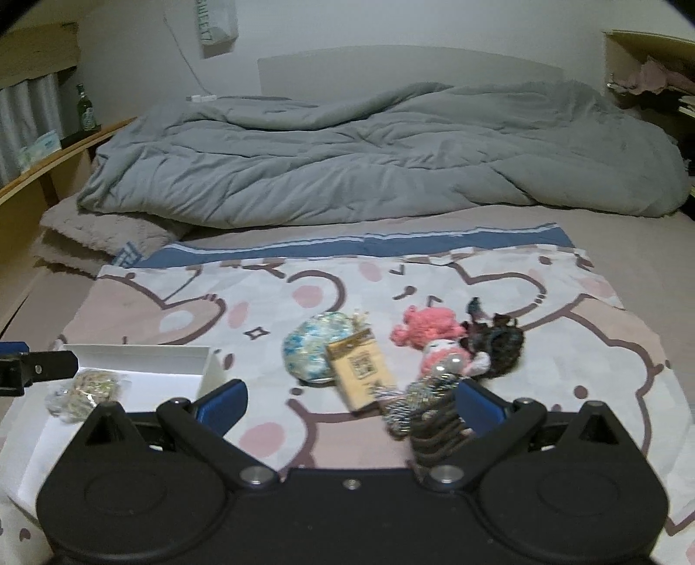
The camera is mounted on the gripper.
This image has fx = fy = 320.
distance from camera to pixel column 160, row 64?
That's 82.2 cm.
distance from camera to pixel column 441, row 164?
That's 65.6 cm.
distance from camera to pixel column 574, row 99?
That's 73.1 cm.
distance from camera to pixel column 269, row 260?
That's 52.4 cm.
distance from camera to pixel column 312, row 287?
That's 47.6 cm.
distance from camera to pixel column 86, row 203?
That's 54.1 cm.
